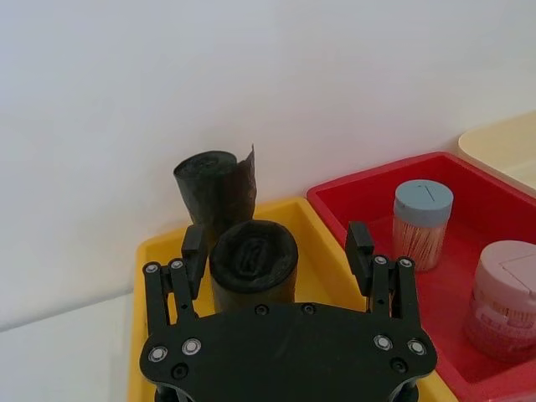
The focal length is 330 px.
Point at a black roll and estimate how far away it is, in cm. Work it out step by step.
Pixel: (254, 257)
Edge pixels: (210, 269), (297, 257)
Apparent size = √((297 - 210)² + (269 - 257)²) = 88 px
Real size ≈ 4.4 cm
Distance = focal length × real size / apparent size = 330 × 4.4 / 88 = 16.5 cm
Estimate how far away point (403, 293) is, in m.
0.140
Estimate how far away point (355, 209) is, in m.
0.398
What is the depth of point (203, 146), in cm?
33.2
